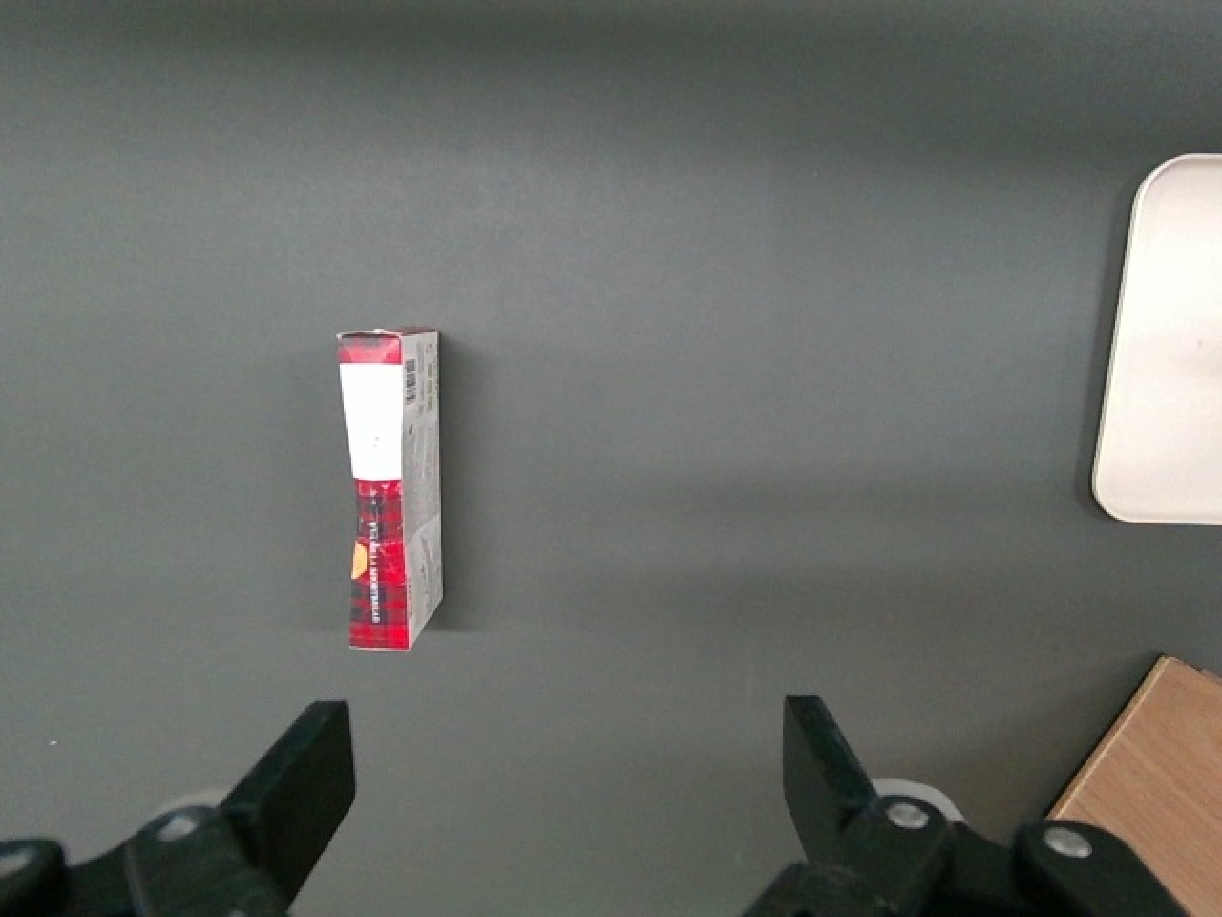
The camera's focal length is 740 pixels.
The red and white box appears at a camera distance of 434 mm.
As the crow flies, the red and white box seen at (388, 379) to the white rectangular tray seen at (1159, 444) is 544 mm.
